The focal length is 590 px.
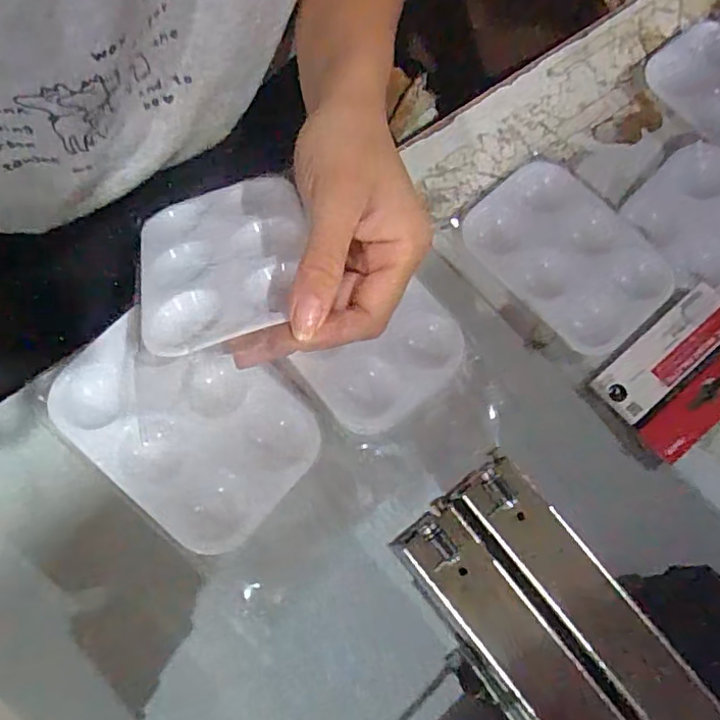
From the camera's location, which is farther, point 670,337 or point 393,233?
point 670,337

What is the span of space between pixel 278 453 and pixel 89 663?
15.0 centimetres

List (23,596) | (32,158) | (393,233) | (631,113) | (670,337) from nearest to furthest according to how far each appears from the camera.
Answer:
(393,233), (32,158), (23,596), (670,337), (631,113)

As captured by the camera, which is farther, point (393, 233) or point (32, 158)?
point (32, 158)

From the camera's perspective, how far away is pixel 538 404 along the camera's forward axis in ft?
1.15

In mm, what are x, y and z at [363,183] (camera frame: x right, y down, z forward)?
(1, -72, 240)

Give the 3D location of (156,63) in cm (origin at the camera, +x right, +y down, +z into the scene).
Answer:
(-9.9, -14.5, 28.7)

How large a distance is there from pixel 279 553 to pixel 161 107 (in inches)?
9.61

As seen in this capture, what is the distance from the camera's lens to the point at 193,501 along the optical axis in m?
0.28

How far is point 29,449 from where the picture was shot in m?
0.34

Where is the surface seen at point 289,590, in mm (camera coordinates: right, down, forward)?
(-38, 123, 313)

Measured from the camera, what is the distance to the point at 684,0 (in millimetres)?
446

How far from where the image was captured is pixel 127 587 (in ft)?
1.04

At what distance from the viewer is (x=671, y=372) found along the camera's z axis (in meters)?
0.35

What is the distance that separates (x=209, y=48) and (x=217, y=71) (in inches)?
0.63

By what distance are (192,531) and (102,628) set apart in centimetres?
9.0

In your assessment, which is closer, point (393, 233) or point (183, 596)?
point (393, 233)

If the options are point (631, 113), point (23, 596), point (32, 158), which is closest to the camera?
point (32, 158)

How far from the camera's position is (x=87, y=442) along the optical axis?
0.924 ft

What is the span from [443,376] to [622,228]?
16.2cm

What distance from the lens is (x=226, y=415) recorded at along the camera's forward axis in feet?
0.96

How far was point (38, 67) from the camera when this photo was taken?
228mm

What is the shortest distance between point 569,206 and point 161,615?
345mm
